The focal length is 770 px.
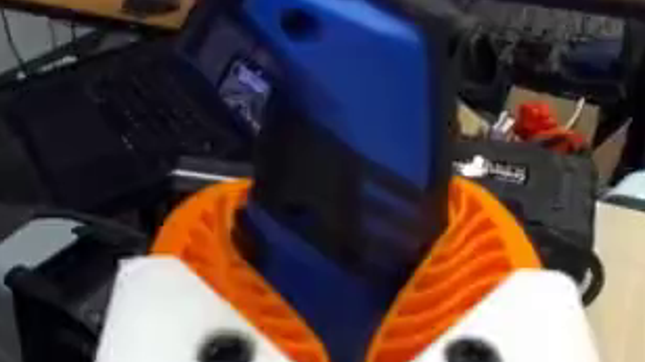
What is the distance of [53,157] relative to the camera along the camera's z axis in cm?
88.3

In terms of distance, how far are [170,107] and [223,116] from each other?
0.235ft

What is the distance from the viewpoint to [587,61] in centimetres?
276.3

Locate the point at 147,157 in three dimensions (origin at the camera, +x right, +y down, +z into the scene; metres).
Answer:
(-0.199, -0.027, 0.874)

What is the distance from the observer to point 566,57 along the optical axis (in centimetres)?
280.5

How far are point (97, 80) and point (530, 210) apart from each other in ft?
1.916

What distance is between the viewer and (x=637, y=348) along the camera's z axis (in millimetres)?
660

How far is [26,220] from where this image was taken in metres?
0.422

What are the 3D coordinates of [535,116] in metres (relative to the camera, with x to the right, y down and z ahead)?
(0.320, -0.098, 1.148)

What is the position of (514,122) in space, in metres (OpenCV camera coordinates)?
(0.297, -0.092, 1.185)

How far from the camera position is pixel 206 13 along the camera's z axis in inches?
40.17

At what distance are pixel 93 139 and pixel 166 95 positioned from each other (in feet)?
0.372

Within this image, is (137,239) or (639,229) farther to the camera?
(639,229)

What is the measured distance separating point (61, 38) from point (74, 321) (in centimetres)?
290.8

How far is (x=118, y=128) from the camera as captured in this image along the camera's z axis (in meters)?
0.920

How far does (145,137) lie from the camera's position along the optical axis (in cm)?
90.6

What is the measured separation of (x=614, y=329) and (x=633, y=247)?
137mm

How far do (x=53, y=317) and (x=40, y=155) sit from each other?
22.03 inches

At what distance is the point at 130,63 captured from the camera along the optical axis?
3.387 ft
